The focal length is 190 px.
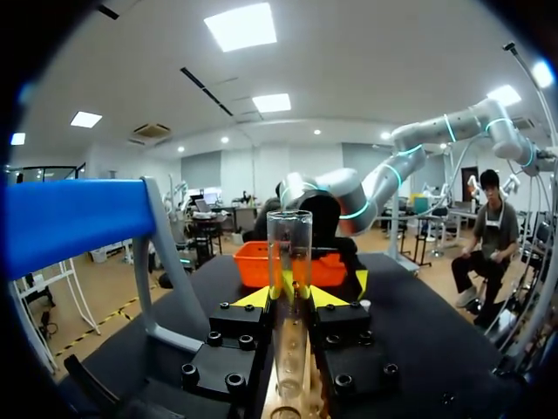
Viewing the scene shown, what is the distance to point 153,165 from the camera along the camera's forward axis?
429.0cm

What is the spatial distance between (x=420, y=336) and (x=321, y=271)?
279mm

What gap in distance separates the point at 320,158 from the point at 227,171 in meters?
2.835

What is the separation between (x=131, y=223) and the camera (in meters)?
0.144

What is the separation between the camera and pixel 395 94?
7.019 feet

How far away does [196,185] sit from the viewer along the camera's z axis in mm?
5478

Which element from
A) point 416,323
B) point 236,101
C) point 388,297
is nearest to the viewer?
point 416,323

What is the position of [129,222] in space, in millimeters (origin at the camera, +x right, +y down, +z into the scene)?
(-167, 4, 142)

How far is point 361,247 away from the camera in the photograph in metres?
3.368

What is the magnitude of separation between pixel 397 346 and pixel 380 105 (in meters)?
3.658

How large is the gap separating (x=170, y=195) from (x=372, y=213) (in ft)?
10.347

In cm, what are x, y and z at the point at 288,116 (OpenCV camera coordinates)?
(0.0, -213.6, 346.5)

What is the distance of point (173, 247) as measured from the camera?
19.9 cm

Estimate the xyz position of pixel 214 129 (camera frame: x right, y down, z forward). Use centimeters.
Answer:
(-165.3, -198.6, 355.9)

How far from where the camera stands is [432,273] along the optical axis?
180.7cm

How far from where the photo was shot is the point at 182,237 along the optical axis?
98.96 inches

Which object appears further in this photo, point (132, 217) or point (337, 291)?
point (337, 291)

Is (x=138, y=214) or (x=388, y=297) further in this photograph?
(x=388, y=297)

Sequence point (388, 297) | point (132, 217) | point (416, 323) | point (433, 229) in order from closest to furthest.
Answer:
point (132, 217) < point (416, 323) < point (388, 297) < point (433, 229)

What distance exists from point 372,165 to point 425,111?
8.989 ft

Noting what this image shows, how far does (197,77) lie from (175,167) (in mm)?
4572

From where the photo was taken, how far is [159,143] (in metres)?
3.558

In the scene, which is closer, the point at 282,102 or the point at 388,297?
the point at 388,297
